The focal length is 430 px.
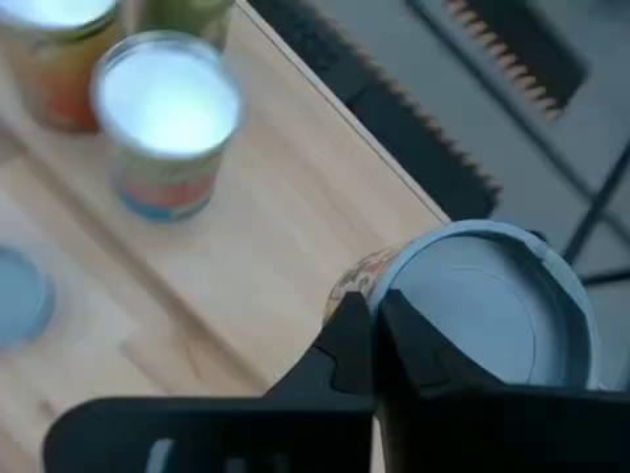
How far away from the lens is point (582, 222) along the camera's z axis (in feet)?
4.85

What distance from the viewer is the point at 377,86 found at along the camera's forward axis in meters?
1.32

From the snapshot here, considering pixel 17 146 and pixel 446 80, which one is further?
pixel 446 80

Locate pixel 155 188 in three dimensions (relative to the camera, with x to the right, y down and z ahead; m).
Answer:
(-0.087, -0.026, 0.232)

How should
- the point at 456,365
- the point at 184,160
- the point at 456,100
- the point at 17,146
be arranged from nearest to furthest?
the point at 456,365, the point at 184,160, the point at 17,146, the point at 456,100

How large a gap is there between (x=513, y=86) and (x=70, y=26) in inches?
66.42

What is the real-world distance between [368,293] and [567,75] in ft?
6.66

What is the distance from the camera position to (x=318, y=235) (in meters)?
0.32

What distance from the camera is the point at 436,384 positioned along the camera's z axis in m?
0.06

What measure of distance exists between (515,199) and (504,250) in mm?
1412

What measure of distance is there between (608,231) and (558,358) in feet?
5.61

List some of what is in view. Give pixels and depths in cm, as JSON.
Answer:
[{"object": "can", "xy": [487, 309], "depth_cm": 12.1}, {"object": "shelf", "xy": [288, 237], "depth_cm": 31.3}]

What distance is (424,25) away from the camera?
1486mm

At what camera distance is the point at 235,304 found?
0.28 m

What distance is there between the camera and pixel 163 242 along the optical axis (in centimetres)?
28.0

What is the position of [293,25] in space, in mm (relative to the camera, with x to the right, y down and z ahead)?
(-64, -632, 1271)

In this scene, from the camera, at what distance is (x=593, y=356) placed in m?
0.12

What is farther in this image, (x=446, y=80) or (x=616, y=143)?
(x=616, y=143)
